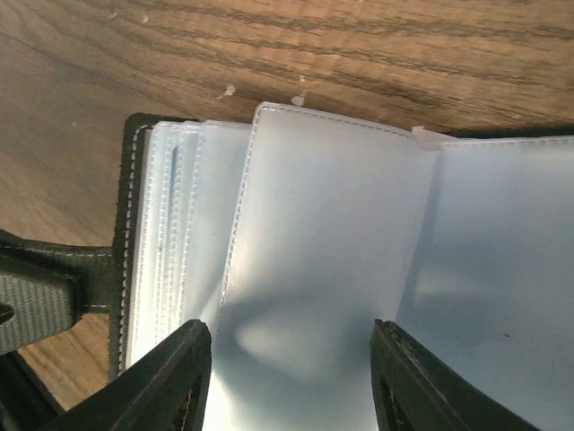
In this image, the depth of the spot at pixel <66, 373> is roughly 7.8 in.
In this image, the depth of the spot at pixel <409, 391> is roughly 2.8 in.
The real-world distance between the spot at pixel <409, 391> and the spot at pixel <73, 137> is approximately 8.2 in.
Of the spot at pixel <73, 137> and the spot at pixel <287, 37>, the more remote from the camera is the spot at pixel <73, 137>.
The camera is separated from the spot at pixel <202, 298> by 4.0 in.
The distance between the lens and the spot at pixel <304, 397> is 3.9 in.
From the lens, the spot at pixel <61, 184> is about 8.0 in away.
